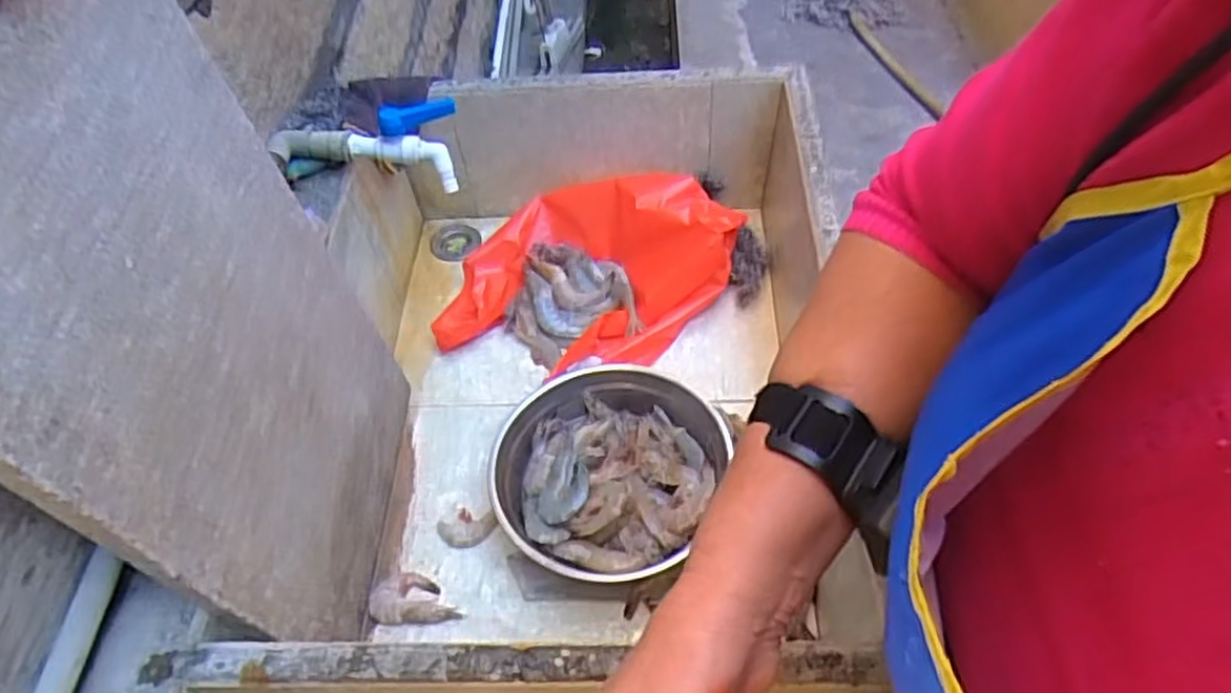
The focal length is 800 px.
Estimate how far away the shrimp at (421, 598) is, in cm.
73.5
